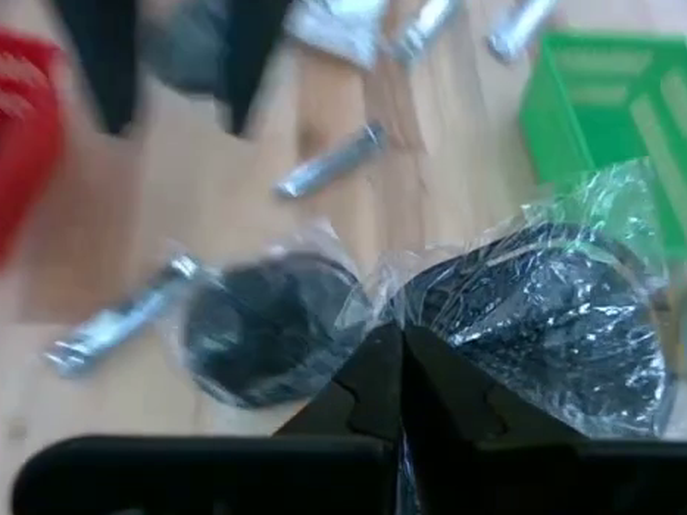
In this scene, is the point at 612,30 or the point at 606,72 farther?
the point at 612,30

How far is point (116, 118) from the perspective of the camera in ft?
0.415

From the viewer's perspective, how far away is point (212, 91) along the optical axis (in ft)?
0.975

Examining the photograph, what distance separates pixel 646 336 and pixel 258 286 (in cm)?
17.4

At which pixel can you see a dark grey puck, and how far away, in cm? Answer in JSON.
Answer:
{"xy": [553, 337], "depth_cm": 12.4}

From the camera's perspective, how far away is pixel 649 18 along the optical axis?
40.5 centimetres

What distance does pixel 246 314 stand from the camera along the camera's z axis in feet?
0.790

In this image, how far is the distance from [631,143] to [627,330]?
10.62 inches

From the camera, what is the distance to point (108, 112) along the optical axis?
0.126 metres

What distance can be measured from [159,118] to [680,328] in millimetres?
339

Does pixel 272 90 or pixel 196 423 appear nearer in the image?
pixel 196 423

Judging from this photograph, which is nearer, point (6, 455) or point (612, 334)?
point (612, 334)

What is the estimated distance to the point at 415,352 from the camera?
3.43 inches

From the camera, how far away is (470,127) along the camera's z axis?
12.74 inches

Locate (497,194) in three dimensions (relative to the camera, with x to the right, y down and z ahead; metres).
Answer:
(0.100, -0.040, 0.305)

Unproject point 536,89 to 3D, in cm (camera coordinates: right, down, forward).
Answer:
(12.3, -10.7, 30.1)

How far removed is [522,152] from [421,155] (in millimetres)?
74

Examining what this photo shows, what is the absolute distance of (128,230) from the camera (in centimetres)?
25.7
